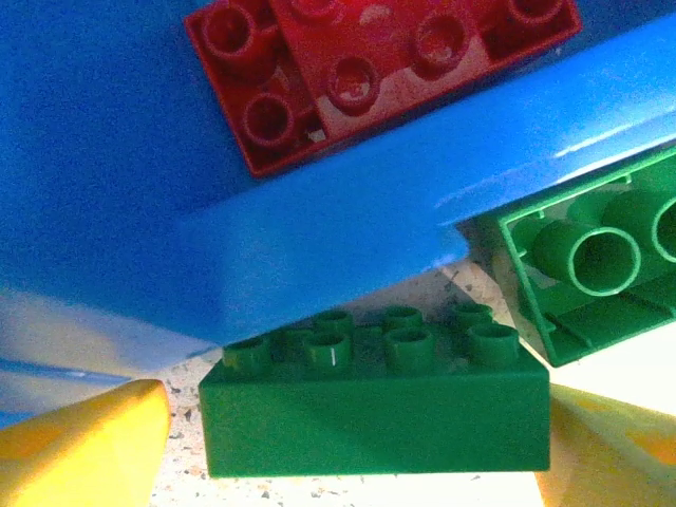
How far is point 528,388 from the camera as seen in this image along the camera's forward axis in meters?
0.07

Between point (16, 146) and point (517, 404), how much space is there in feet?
0.37

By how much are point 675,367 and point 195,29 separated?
0.13m

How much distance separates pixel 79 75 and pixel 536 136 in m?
0.09

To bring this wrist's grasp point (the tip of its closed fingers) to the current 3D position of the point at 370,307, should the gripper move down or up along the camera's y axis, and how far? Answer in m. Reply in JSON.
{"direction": "up", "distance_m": 0.021}

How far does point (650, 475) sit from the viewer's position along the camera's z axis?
56 millimetres

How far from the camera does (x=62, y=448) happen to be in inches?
2.45

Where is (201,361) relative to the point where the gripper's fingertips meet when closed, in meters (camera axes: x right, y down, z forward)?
(-0.037, -0.005, 0.015)

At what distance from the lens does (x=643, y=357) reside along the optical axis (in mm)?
100

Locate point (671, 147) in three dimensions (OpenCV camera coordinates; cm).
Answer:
(5.8, -1.8, 7.1)

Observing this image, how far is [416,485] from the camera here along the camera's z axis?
10.9 centimetres

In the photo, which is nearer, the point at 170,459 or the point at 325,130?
the point at 325,130

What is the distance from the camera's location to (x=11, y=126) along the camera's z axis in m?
0.09

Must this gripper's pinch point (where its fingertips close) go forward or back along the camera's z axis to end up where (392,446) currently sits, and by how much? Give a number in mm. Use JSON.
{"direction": "back", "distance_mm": 19}

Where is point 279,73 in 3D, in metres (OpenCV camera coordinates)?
(-0.011, -0.034, 0.078)

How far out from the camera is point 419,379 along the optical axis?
7.2cm

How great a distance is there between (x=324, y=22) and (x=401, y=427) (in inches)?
2.85

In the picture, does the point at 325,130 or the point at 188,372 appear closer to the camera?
the point at 325,130

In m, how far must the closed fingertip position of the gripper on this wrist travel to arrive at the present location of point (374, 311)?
0.02

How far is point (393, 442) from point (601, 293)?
0.05 m

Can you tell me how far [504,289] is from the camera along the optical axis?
0.09 metres

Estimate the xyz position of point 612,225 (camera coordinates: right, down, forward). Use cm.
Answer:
(5.7, -0.6, 8.4)

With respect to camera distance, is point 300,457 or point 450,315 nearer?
point 300,457

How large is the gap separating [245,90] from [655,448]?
93 millimetres

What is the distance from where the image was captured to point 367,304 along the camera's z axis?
0.335ft
